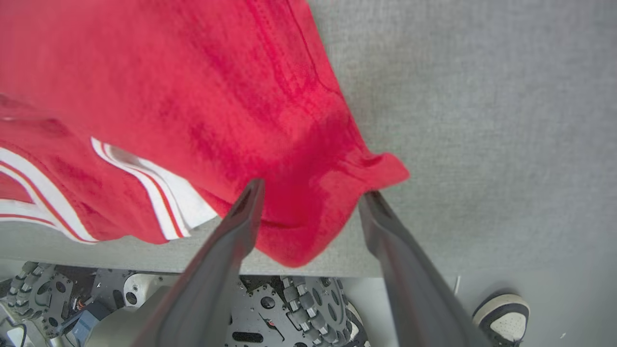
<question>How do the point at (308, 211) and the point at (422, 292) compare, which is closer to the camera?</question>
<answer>point at (422, 292)</answer>
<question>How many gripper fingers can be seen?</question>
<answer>Two</answer>
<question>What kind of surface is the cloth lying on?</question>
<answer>It is lying on a flat, plain grey surface.</answer>
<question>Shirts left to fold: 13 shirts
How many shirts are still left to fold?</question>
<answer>13 shirts</answer>
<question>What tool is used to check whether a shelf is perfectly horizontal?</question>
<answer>A spirit level</answer>
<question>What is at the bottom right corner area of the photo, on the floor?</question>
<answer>A black and white shoe</answer>
